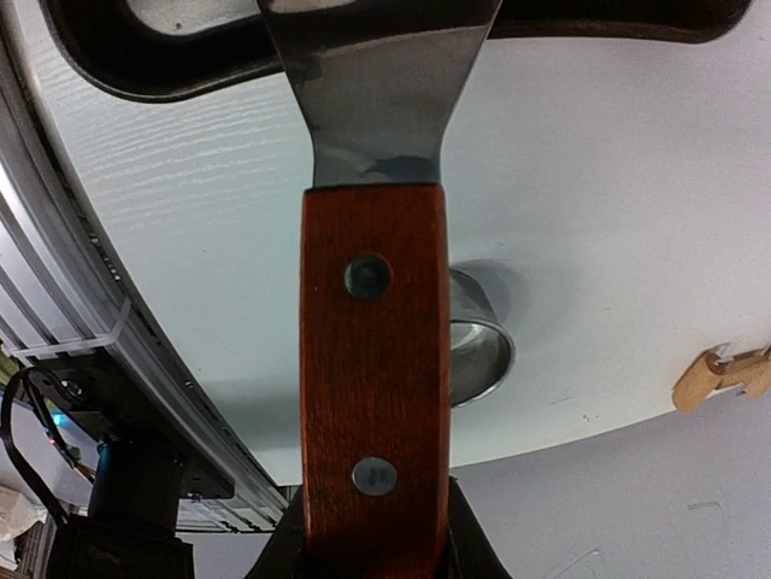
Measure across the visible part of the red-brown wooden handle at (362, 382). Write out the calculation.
Actual size ≈ 2.1 cm
Opposite edges: (302, 383), (448, 381)
Apparent size = √((448 - 302)² + (383 - 381)²) = 146 px
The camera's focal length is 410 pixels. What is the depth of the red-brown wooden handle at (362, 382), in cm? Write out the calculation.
Distance from the camera = focal length · actual size / apparent size = 410 · 2.1 / 146 = 5.9 cm
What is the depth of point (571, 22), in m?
0.098
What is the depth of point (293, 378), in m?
0.237
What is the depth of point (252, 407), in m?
0.255
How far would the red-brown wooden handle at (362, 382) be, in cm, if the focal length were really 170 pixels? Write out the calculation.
Distance from the camera = focal length · actual size / apparent size = 170 · 2.1 / 146 = 2.4 cm
